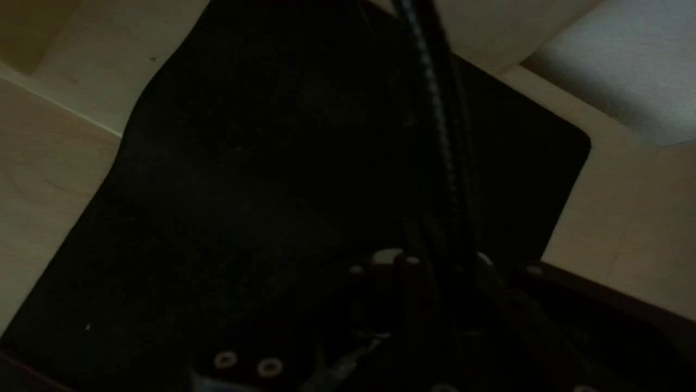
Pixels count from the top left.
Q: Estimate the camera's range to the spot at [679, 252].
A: 44 centimetres
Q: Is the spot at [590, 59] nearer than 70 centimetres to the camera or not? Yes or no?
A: Yes
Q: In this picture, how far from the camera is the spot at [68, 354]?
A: 34 centimetres
